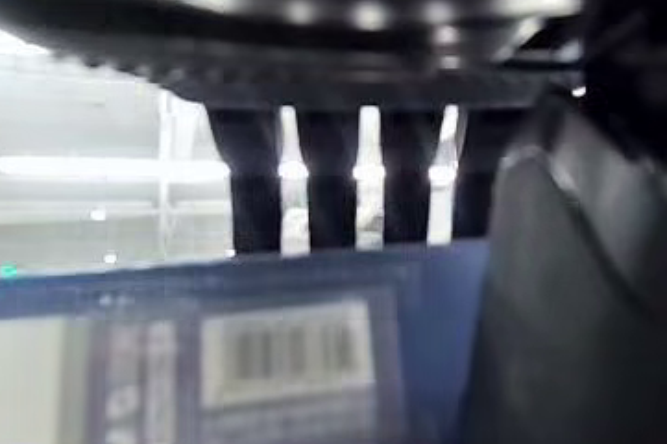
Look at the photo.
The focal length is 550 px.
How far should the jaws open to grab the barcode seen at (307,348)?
12 mm
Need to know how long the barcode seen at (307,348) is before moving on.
23 mm
